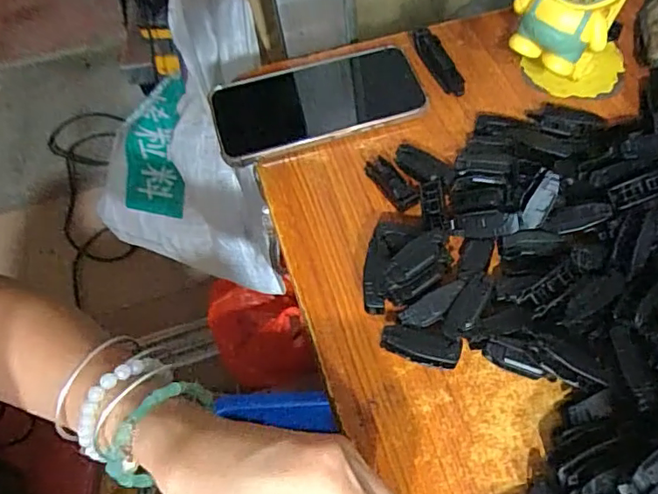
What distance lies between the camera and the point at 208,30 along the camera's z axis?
2.180ft

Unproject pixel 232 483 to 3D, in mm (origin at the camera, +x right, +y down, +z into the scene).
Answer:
(-38, 96, 222)

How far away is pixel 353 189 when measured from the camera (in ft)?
1.275

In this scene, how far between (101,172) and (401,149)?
0.975m

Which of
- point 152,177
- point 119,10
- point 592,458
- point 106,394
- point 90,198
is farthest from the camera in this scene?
point 119,10

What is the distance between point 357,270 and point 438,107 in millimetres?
161

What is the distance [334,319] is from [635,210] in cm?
21.1

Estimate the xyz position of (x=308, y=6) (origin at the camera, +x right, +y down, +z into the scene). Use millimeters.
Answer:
(-15, -203, 440)

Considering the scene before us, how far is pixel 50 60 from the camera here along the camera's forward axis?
141.3 centimetres

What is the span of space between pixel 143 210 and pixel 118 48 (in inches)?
30.68

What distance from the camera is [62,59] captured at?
1.421 metres

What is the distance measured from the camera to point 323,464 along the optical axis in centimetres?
22.4

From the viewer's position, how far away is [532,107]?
0.414 m

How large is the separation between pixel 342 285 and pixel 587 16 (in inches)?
9.74

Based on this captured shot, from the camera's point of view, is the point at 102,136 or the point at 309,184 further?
the point at 102,136

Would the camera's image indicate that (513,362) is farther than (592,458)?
Yes

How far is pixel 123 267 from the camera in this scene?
3.575 feet

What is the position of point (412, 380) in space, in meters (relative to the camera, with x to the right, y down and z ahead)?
(0.053, 0.082, 0.317)

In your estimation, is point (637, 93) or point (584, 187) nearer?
point (584, 187)

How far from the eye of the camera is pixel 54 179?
1.263 m

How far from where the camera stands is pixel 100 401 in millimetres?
283

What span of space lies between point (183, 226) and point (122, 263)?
360 mm

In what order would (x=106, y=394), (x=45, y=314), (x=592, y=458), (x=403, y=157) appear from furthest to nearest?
1. (x=403, y=157)
2. (x=45, y=314)
3. (x=106, y=394)
4. (x=592, y=458)
